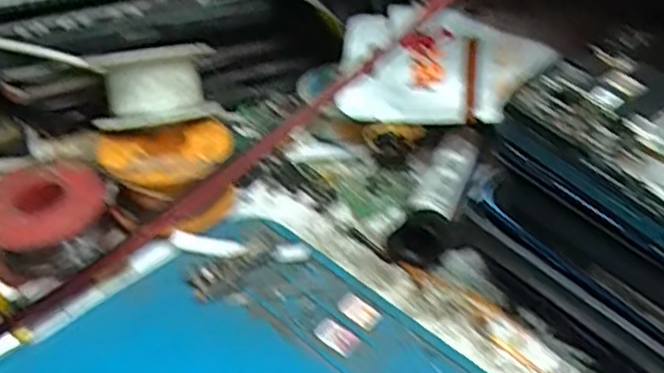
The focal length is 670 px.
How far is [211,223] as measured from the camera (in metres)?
0.283

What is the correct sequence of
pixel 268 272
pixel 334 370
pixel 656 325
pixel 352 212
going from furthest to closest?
1. pixel 352 212
2. pixel 268 272
3. pixel 334 370
4. pixel 656 325

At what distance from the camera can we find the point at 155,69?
0.275 m

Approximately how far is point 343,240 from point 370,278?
0.081 feet

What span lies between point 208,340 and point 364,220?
8.4 centimetres

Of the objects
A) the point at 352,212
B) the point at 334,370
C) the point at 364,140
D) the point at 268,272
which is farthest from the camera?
the point at 364,140

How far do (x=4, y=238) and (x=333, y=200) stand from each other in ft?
0.429

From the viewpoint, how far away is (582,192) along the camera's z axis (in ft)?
0.624

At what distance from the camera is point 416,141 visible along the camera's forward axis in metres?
0.318

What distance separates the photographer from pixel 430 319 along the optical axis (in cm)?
24.3

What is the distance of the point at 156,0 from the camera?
0.323 metres

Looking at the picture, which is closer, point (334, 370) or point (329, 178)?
point (334, 370)

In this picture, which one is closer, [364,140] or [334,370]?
[334,370]

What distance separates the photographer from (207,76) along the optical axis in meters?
0.332

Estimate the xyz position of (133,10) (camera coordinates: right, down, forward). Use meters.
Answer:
(-0.096, -0.085, 0.322)

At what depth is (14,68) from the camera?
0.305 metres

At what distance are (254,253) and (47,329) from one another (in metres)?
0.081

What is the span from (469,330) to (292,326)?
0.209ft

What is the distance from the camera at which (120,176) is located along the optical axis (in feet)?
0.858

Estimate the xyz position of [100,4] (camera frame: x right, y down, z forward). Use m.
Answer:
(-0.111, -0.087, 0.319)

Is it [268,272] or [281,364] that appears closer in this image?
[281,364]

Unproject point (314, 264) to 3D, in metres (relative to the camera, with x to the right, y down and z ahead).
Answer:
(-0.007, 0.031, 0.262)

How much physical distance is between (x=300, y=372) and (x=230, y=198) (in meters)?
0.097
